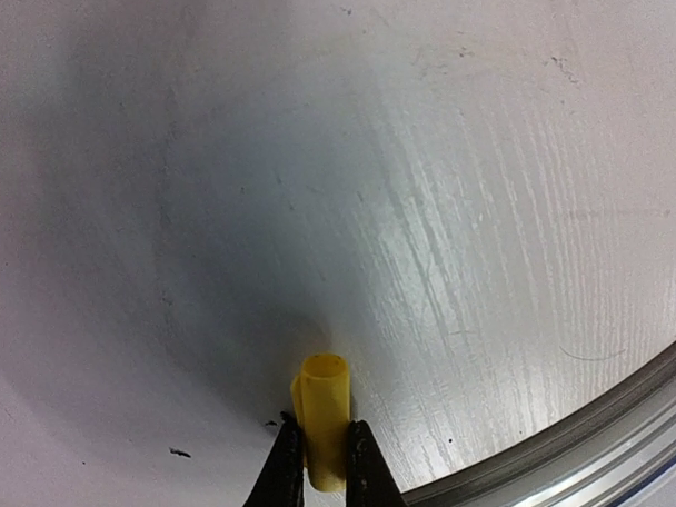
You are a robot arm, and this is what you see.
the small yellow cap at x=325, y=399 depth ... 8.0 centimeters
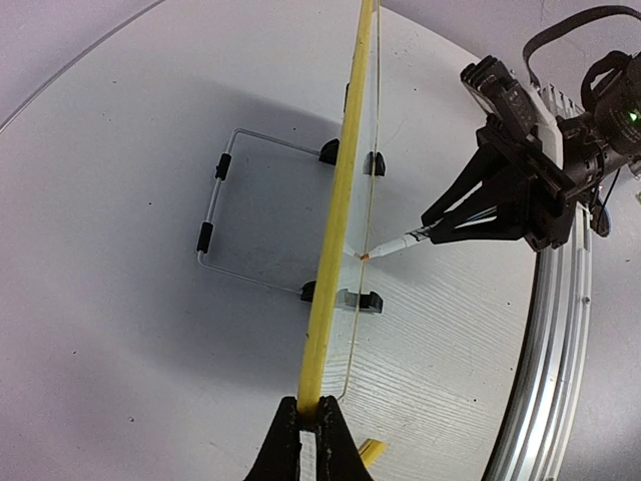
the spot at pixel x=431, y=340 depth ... 31.3 centimeters
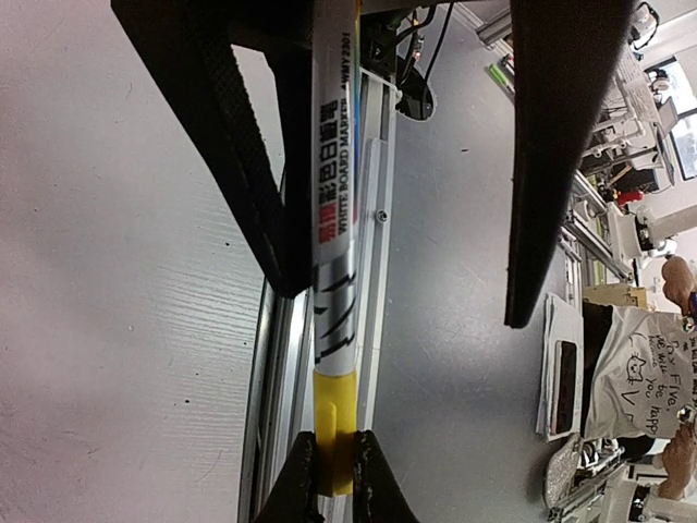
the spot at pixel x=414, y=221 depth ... 37.5 centimeters
